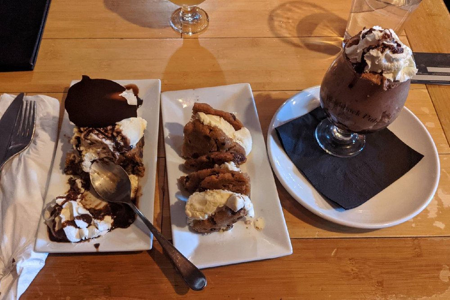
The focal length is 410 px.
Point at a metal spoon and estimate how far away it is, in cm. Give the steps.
Pixel: (120, 193)
Edge pixels: (94, 162), (203, 287)
Span in the image = √((203 - 94)² + (287 - 162)²) = 166 px
Physical span ≈ 19.1 cm
Distance from the camera = focal length · physical span / span in the image = 410 · 19.1 / 166 = 47.2 cm
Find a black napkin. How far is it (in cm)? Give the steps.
Pixel: (346, 171)
Edge pixels: (282, 145), (402, 175)
Span in the image = √((402 - 282)² + (175 - 145)²) = 124 px
Physical span ≈ 15.2 cm
Distance from the camera = focal length · physical span / span in the image = 410 · 15.2 / 124 = 50.3 cm
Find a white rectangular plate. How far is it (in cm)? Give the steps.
Pixel: (255, 168)
Edge pixels: (200, 89), (243, 260)
Span in the image = √((243 - 200)² + (260 - 89)²) = 176 px
Physical span ≈ 20.4 cm
Distance from the camera = focal length · physical span / span in the image = 410 · 20.4 / 176 = 47.5 cm
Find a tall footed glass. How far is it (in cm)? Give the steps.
Pixel: (355, 107)
Edge pixels: (325, 150), (380, 74)
Span in the image = √((380 - 325)² + (150 - 74)²) = 94 px
Physical span ≈ 10.3 cm
Distance from the camera = focal length · physical span / span in the image = 410 · 10.3 / 94 = 44.9 cm
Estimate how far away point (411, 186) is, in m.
0.485
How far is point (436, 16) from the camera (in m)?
0.680
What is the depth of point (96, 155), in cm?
48.5
